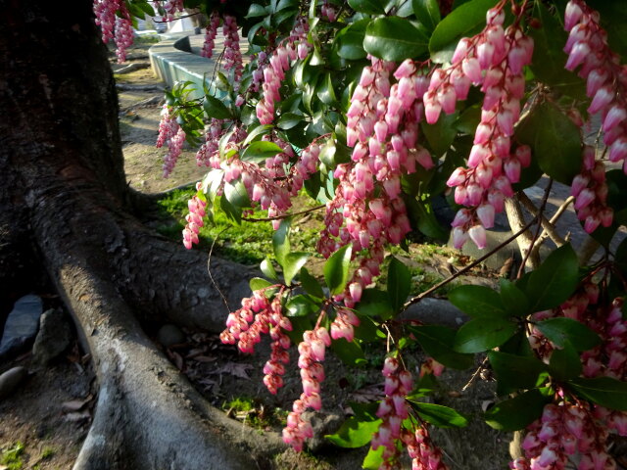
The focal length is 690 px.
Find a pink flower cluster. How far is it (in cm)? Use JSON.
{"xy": [376, 168], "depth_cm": 35.9}
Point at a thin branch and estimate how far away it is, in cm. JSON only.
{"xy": [468, 266], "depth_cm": 44.8}
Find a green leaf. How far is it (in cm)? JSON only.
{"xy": [553, 141], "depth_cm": 34.0}
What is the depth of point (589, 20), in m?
0.289
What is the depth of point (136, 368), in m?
0.659
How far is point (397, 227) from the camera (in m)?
0.403
